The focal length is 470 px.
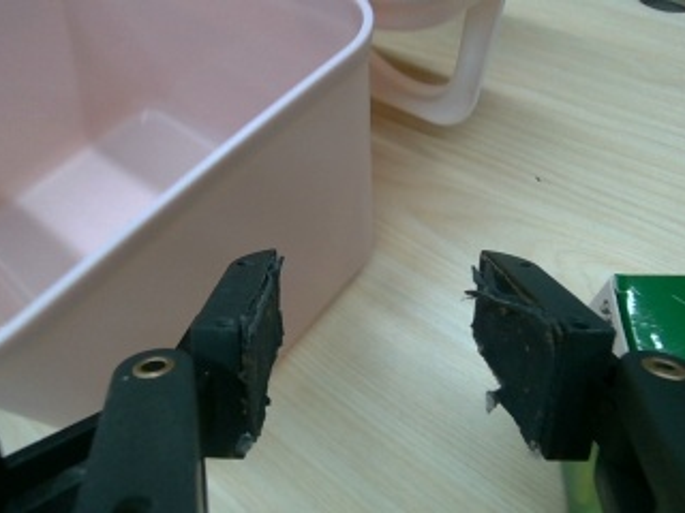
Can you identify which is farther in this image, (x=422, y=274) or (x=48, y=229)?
(x=48, y=229)

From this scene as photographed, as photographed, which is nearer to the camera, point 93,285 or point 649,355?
point 649,355

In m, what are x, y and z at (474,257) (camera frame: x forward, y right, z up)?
(0.237, 0.067, 0.000)

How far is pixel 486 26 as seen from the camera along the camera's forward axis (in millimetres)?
224

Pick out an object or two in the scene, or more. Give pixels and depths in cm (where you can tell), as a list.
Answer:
- pink handle [442, 73]
- pink box wall [313, 161]: 14.6 cm

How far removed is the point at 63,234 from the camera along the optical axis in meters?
0.27

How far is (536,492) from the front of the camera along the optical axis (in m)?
0.18

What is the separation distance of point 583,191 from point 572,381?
212 millimetres

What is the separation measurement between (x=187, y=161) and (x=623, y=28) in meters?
0.31

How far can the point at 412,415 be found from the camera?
19.8cm

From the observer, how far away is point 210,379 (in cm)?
7.3

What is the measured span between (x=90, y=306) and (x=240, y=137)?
52 mm

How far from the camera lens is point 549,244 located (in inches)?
9.34

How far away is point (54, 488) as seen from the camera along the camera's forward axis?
0.202 ft

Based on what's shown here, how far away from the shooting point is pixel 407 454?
0.19 m

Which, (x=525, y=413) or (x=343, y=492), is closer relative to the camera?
(x=525, y=413)

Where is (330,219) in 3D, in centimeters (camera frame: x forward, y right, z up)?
(17.8, -0.5, 1.4)

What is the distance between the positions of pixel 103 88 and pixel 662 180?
0.33 m
